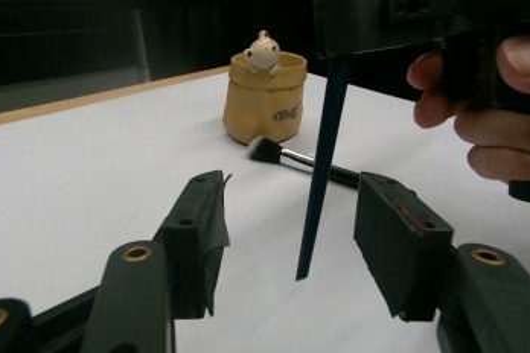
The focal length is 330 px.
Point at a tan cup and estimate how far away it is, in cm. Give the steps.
Location: (264, 105)
Edges: (227, 93), (303, 102)
Size in pixels = √((303 - 227)² + (102 - 93)²) = 77 px
Physical size ≈ 7.6 cm
Distance from the camera = focal length × physical size / size in pixels = 330 × 7.6 / 77 = 32.6 cm
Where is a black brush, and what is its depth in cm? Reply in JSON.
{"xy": [267, 151], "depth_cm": 30.6}
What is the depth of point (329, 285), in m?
0.196
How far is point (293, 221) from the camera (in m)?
0.245
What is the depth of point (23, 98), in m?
1.506
